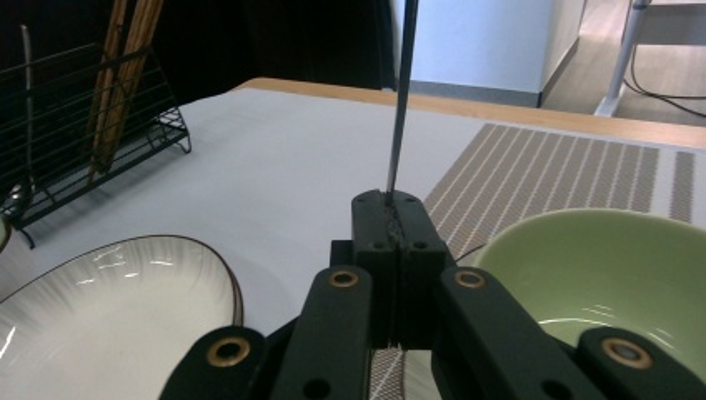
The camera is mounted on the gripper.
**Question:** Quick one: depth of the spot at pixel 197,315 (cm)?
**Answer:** 23.5 cm or so.

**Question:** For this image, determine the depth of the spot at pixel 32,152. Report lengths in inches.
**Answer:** I'd estimate 13.3 in.

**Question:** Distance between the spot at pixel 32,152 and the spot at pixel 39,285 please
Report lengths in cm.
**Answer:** Straight line: 16.2 cm.

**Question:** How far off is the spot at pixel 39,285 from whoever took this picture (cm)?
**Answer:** Maybe 24.8 cm.

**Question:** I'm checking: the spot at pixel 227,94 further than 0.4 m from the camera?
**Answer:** Yes

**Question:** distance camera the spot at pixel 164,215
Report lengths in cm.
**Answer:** 35.6 cm, roughly.

